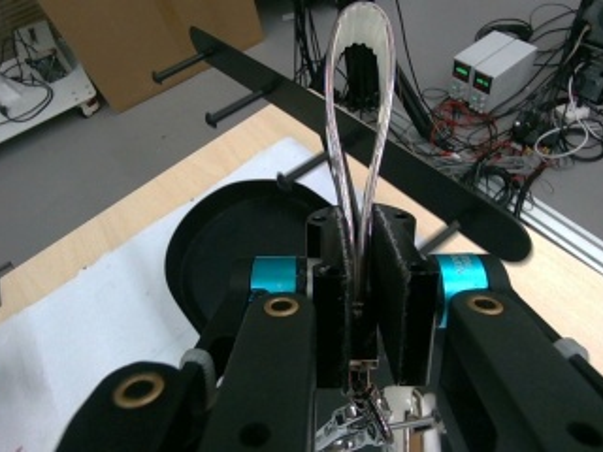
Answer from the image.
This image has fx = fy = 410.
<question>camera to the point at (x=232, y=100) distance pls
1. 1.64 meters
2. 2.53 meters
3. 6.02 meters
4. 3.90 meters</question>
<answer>1</answer>
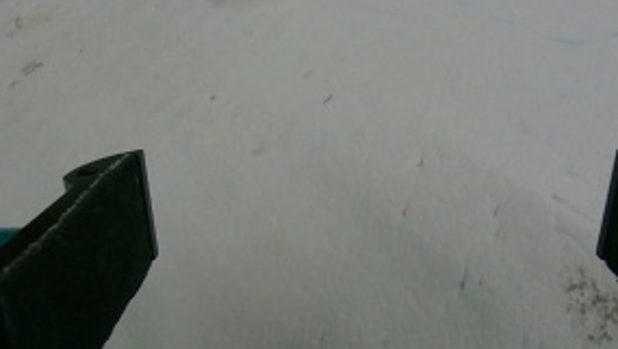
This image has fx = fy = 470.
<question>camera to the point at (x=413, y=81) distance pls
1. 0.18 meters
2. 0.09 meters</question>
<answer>1</answer>
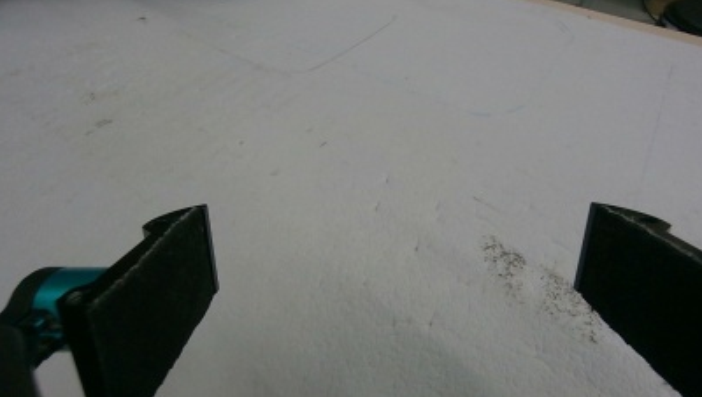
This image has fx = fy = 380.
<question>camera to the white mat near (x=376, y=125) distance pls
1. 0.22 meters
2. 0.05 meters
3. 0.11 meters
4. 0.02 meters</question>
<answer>1</answer>
